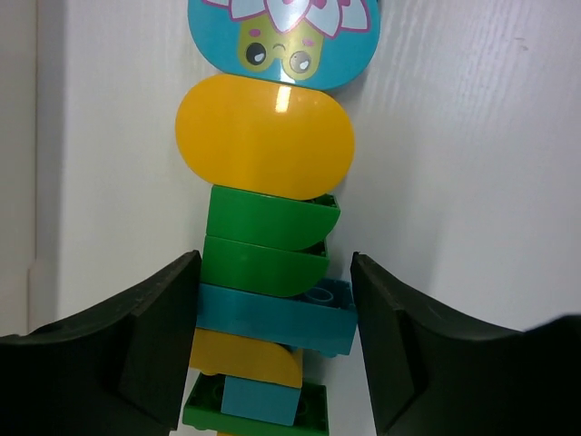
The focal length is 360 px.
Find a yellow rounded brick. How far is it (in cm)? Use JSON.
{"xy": [252, 135], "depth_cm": 12.1}
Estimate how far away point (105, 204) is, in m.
0.166
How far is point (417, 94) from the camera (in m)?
0.146
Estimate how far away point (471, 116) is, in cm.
14.6
